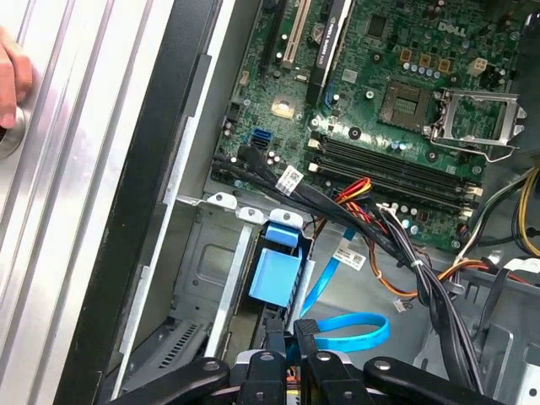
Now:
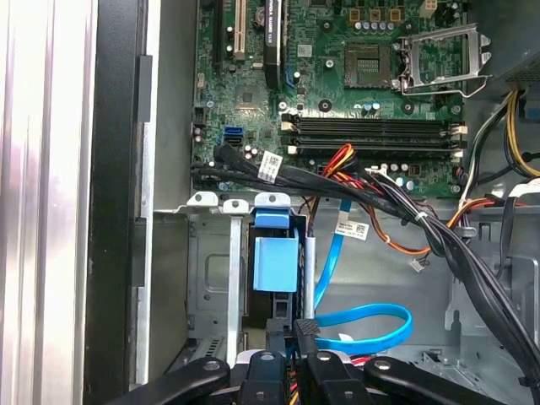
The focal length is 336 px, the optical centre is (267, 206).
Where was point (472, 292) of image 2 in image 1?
[445, 346]
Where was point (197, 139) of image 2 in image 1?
[226, 133]
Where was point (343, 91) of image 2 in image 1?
[375, 124]
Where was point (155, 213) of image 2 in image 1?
[176, 201]
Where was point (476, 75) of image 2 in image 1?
[504, 144]
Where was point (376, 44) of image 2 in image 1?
[419, 88]
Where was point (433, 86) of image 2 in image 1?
[461, 142]
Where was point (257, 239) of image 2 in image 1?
[264, 250]
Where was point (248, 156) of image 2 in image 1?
[270, 162]
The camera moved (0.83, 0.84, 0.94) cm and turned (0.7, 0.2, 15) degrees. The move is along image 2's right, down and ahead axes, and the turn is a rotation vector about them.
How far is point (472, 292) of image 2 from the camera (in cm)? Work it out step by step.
Same point in image 1: (445, 346)
Lens distortion: small
Corrected for the turn = (445, 346) rotated by (-0.7, -0.2, -15) degrees = (475, 300)
Disparity in y = 300 - 292 = 8 px, too small to triangulate
Estimated depth: about 20.0 cm
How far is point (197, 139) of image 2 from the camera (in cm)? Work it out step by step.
Same point in image 1: (226, 133)
Lens distortion: small
Corrected for the turn = (226, 133) rotated by (-0.7, -0.2, -15) degrees = (208, 150)
Disparity in x = 208 - 197 = 11 px
Pixels from centre = 208 - 267 = -59 px
Depth = (focal length * move right - pixels from centre * move ahead) / disparity = (336 * 0.83 - (-59) * 0.94) / 11 = (278.88 - (-55.46)) / 11 = 334.34 / 11 = 30.4 cm
